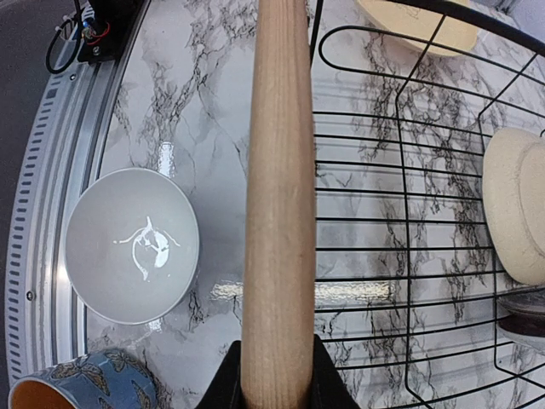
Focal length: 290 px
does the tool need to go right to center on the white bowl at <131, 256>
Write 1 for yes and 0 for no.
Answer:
0
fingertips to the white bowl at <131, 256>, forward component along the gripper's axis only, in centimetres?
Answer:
14.0 cm.
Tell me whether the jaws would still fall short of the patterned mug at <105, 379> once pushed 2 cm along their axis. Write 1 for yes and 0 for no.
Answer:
1
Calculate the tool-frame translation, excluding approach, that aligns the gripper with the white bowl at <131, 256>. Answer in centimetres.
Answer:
12.6 cm to the left, 6.8 cm down.
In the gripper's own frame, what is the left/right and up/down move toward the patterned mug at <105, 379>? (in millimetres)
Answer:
122 mm to the left, 105 mm down.
